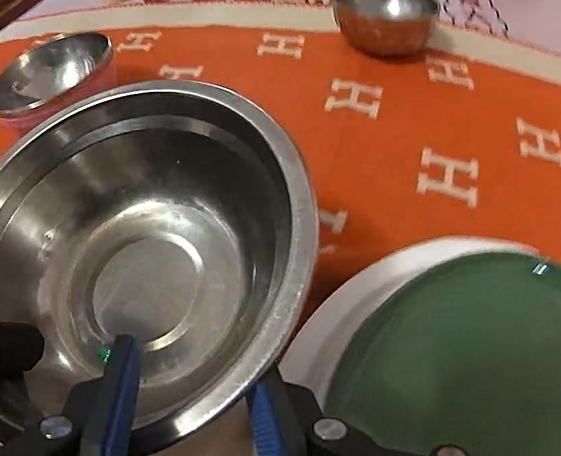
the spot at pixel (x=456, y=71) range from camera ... 36.8 cm
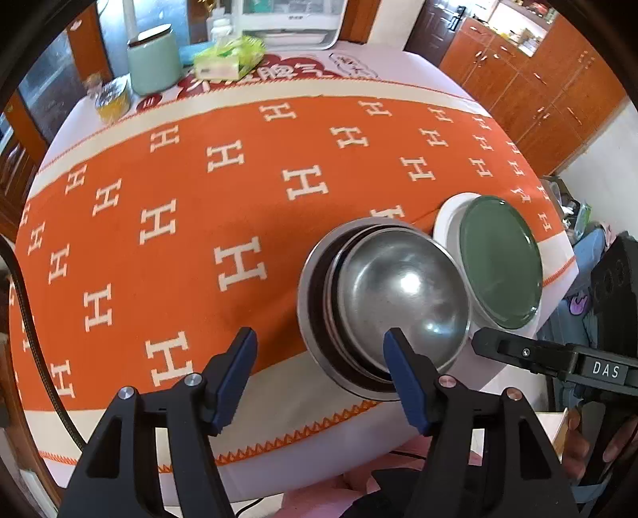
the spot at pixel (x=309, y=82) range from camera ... 35.7 cm
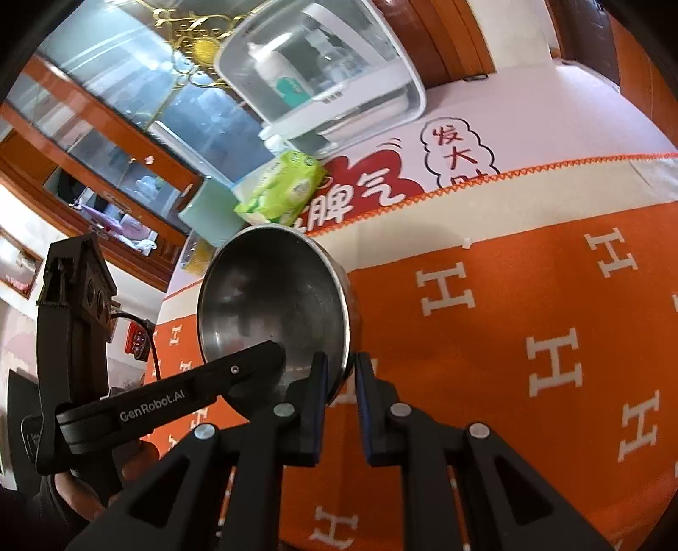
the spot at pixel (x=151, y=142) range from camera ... 47.6 cm
